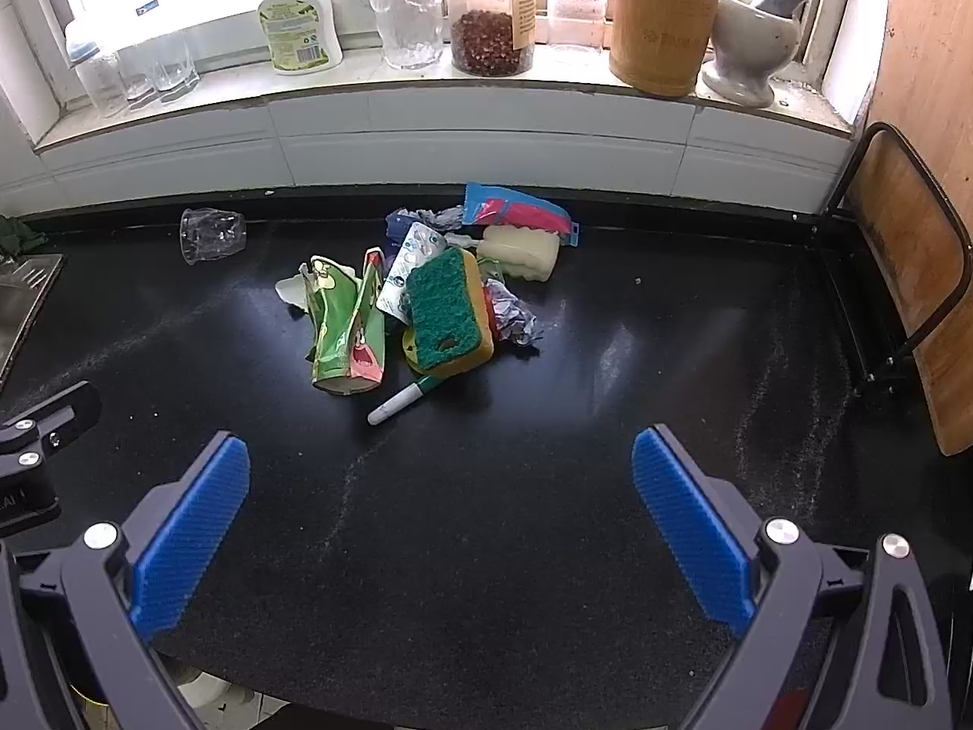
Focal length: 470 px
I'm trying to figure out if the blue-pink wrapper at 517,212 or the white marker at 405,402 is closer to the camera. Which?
white marker

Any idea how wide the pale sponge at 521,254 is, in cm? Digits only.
5.2

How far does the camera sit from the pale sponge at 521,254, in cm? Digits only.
46.1

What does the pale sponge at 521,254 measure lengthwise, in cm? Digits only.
8.3

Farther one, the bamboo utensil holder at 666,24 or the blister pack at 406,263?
blister pack

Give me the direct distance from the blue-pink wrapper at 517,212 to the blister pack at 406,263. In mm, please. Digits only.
125

